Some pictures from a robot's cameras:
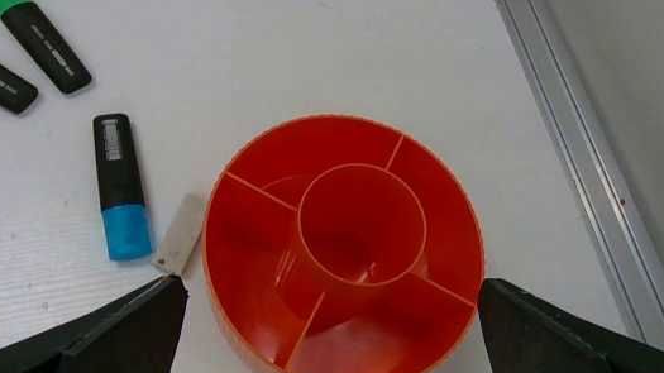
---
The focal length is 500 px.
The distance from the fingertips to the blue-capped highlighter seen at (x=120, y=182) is 22.2 cm.
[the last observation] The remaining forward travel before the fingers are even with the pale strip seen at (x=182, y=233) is 12.1 cm.
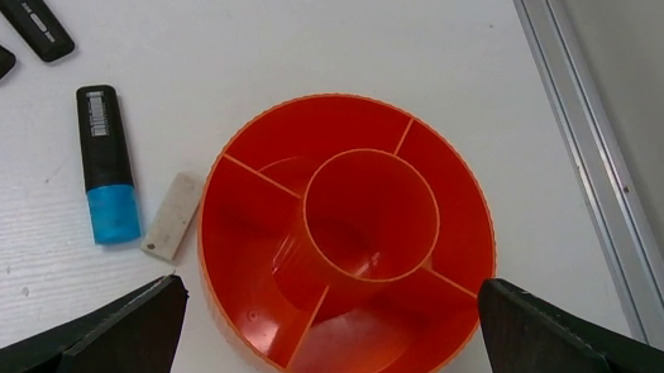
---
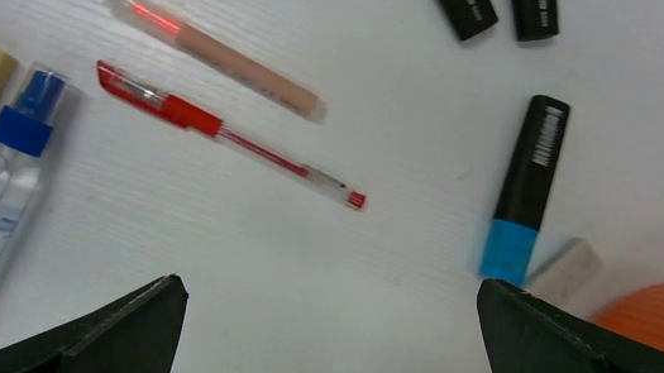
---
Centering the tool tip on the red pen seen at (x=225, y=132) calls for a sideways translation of 5.4 cm to the left.
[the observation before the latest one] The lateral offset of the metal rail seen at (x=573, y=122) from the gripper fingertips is 21.6 cm to the right.
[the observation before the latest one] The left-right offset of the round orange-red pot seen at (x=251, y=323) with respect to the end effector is 4.6 cm to the left.
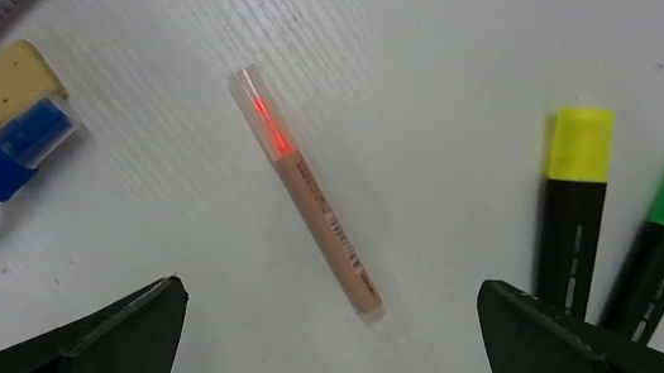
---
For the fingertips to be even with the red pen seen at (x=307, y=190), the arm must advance 6.2 cm.
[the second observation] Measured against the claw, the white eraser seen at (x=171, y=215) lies left.
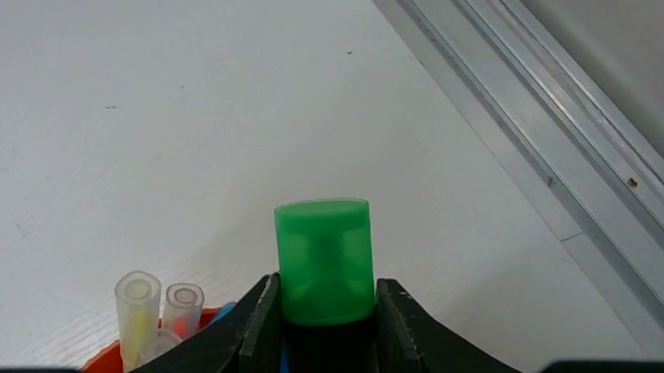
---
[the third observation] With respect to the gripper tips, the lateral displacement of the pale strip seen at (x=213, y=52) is 5.8 cm to the left.
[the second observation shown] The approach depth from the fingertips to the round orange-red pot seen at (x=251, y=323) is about 6.5 cm.
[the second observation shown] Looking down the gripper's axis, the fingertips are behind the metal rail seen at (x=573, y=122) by 27.3 cm.
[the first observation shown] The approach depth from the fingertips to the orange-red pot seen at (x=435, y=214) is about 11.5 cm.
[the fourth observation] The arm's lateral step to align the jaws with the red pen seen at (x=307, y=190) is 0.9 cm to the left.
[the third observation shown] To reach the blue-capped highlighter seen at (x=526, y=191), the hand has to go right.
